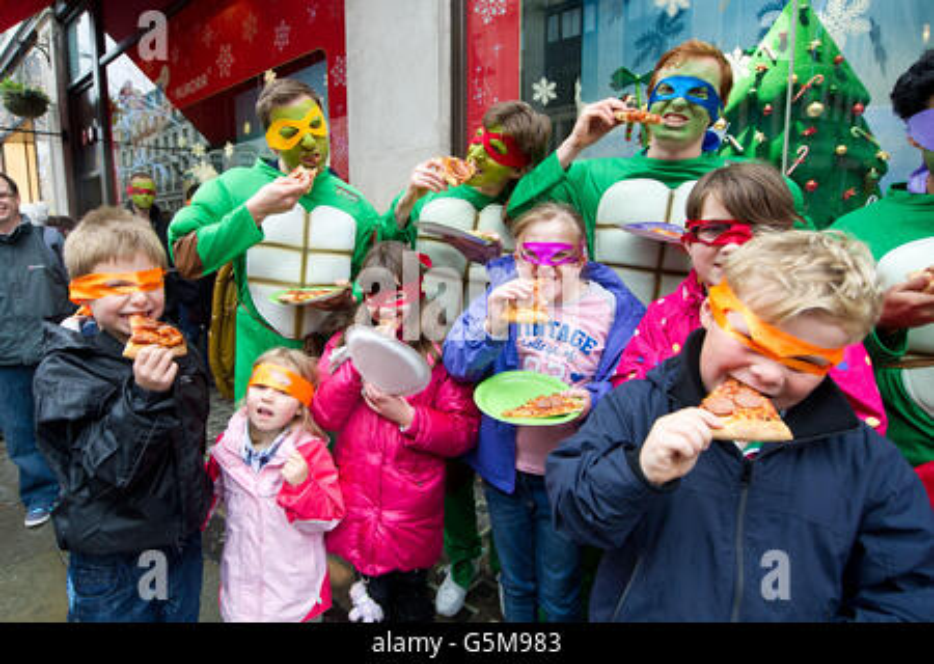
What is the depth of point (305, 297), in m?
2.38
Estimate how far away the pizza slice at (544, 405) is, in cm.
171.6
